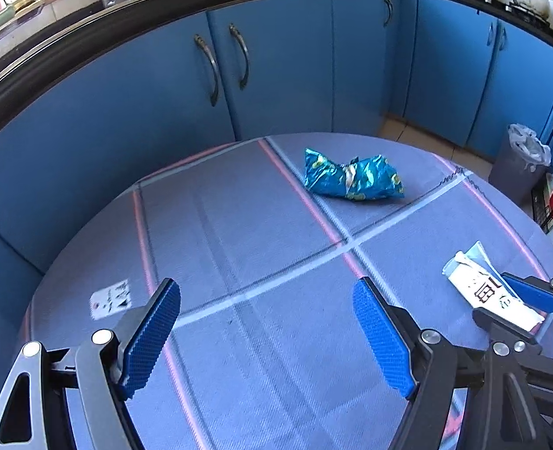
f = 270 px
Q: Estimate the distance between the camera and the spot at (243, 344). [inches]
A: 6.6 inches
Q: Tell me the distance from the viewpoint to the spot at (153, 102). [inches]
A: 11.2 inches
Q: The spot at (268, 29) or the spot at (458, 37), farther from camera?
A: the spot at (458, 37)
